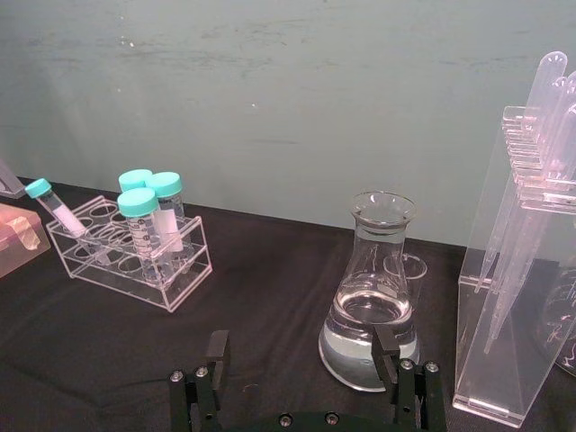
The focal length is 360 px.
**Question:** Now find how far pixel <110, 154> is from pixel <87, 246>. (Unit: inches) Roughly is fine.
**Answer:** 31 in

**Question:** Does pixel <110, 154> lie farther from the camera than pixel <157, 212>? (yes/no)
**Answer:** yes

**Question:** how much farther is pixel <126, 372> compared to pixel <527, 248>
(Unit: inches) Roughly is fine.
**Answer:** 5 in

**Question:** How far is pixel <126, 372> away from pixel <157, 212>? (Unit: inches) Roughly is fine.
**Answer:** 6 in

